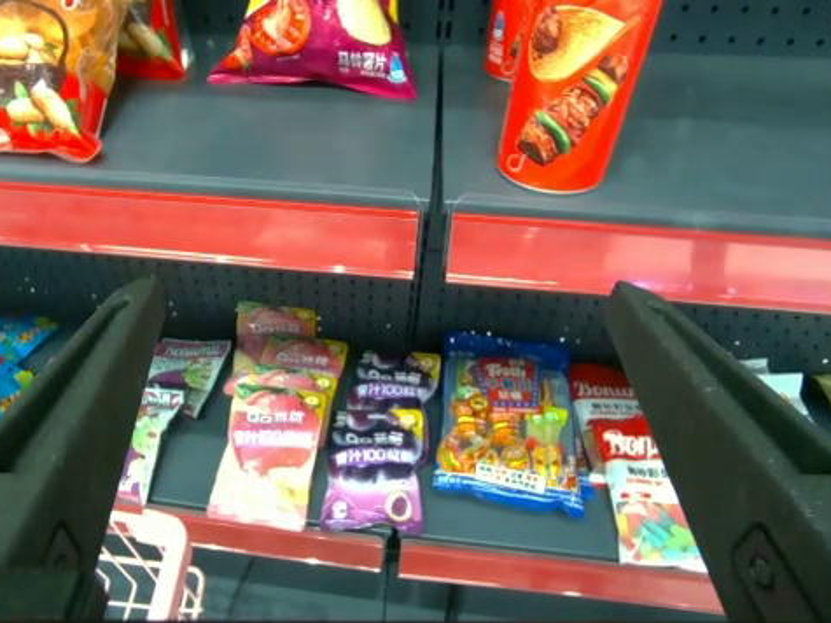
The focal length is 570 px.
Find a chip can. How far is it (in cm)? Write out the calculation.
Position in the image: (581, 55)
Edge pixels: (515, 71), (626, 104)
Span in the image = √((626 − 515)² + (104 − 71)²) = 116 px
Real span ≈ 6.2 cm
Distance from the camera = focal length × real span ÷ span in the image = 570 × 6.2 ÷ 116 = 30.5 cm
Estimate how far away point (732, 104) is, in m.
0.42
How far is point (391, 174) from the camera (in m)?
0.34
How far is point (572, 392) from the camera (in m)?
0.74
